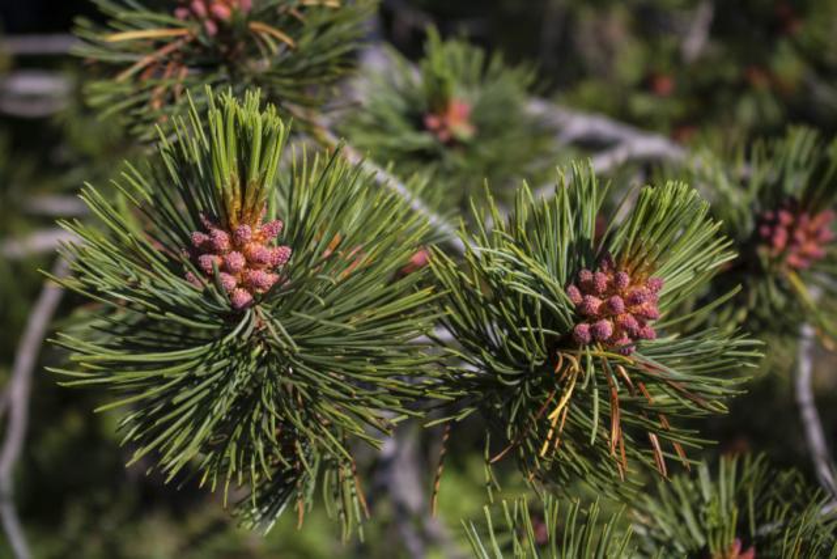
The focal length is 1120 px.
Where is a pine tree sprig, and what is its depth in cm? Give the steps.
Position in the image: (259, 320)
Endpoints: (177, 119), (349, 524)
Size in the image = √((349 - 177)² + (524 - 119)²) = 440 px
True size ≈ 13.0 cm
Depth = focal length · true size / size in the image = 1120 · 13.0 / 440 = 33.1 cm
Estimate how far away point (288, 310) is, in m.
0.328
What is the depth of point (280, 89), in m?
0.410
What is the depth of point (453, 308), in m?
0.352
